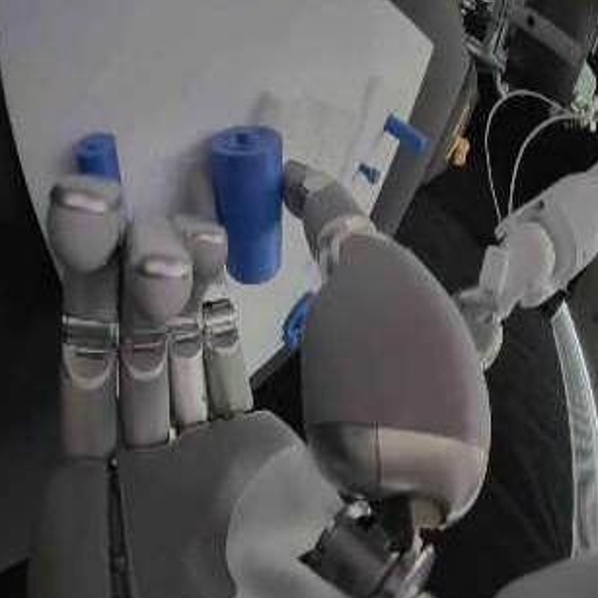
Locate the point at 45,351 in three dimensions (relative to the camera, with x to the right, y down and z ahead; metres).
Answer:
(-0.134, 0.028, 0.097)

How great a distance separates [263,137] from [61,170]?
8.6 centimetres

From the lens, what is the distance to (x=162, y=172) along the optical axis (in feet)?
0.323

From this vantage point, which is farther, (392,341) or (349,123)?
(349,123)

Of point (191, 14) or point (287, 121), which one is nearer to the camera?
point (191, 14)

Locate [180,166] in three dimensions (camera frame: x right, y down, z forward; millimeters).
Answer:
(-53, -48, 104)

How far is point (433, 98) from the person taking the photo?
35.2cm

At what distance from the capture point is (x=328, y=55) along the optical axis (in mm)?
129

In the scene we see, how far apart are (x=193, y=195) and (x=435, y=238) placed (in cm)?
221.4

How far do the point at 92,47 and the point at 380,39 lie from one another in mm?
196

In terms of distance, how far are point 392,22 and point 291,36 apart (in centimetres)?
12.0

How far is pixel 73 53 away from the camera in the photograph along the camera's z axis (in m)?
0.045

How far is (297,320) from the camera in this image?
1.172 feet

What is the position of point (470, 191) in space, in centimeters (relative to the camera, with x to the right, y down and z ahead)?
(177.6, -80.5, 230.4)

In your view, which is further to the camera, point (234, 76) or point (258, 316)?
point (258, 316)

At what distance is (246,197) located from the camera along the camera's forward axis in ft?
0.364

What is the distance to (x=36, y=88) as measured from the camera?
0.136 feet

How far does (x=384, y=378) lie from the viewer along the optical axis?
5.5 cm

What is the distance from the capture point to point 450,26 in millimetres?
259

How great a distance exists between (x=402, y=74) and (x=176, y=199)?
24.1cm

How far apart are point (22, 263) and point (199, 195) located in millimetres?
90

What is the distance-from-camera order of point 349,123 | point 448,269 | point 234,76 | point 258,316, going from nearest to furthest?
point 234,76 → point 349,123 → point 258,316 → point 448,269

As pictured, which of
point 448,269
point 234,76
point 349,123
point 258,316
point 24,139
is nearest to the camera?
point 24,139
